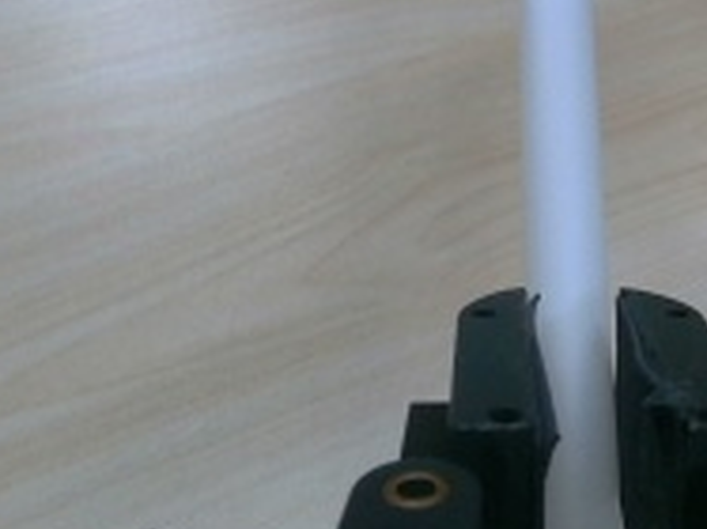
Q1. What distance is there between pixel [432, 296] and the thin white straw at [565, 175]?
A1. That's roughly 6.7 centimeters.

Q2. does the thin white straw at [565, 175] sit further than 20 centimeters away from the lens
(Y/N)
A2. N

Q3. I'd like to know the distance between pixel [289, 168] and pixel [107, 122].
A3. It's about 4.4 centimeters.

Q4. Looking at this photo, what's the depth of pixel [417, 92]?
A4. Roughly 20.4 centimeters from the viewpoint.

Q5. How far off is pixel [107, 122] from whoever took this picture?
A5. About 20.4 centimeters from the camera.

